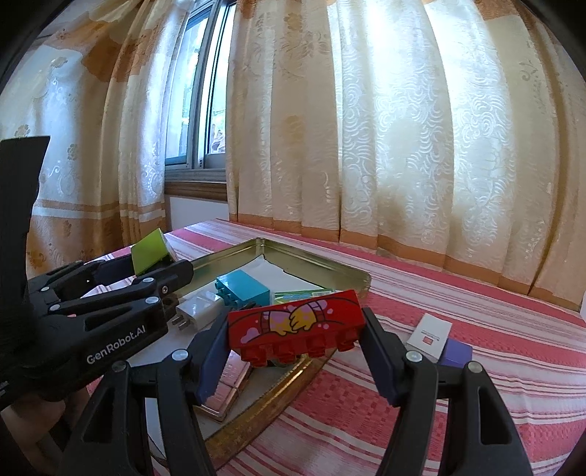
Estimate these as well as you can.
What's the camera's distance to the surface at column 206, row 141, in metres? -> 0.819 m
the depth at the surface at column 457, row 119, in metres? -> 0.303 m
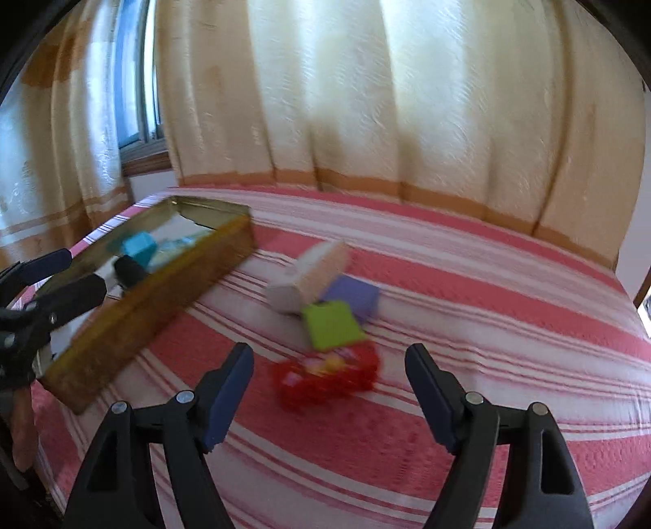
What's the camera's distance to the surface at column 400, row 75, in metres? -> 0.279 m
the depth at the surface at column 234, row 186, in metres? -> 0.509 m
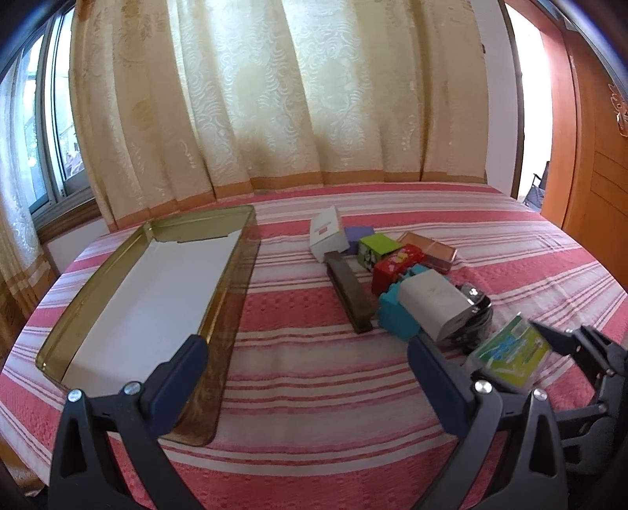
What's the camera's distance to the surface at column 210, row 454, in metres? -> 0.111 m
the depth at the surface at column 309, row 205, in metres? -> 0.441 m
